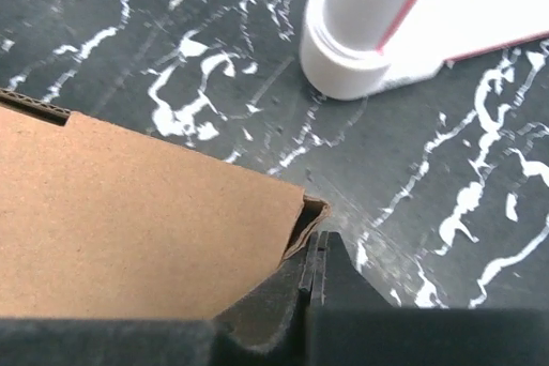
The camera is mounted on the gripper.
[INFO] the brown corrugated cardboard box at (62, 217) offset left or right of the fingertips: Left 2.4 inches
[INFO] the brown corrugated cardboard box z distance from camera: 4.5 inches
